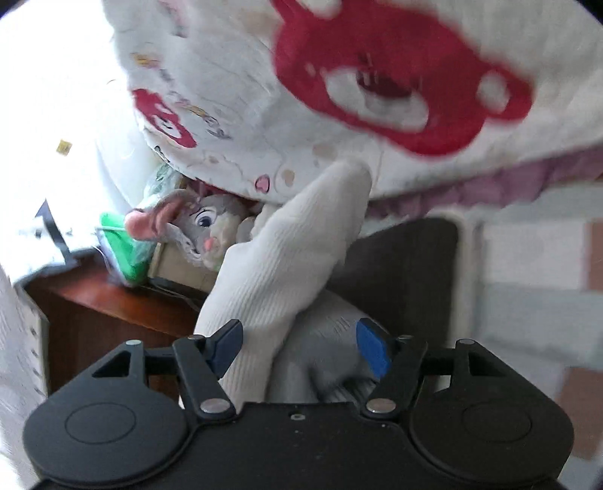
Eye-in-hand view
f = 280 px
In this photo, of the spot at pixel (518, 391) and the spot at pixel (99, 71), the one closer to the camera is the spot at pixel (518, 391).
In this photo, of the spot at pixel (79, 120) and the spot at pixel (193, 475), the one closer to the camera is the spot at pixel (193, 475).
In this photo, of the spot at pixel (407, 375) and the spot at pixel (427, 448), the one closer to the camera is the spot at pixel (427, 448).
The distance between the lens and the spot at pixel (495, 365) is 65 millimetres.
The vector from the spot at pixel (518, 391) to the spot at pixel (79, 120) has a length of 1473 millimetres.
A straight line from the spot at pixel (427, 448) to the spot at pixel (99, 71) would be 1465 millimetres long.
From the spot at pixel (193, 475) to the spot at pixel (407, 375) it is 58 millimetres.
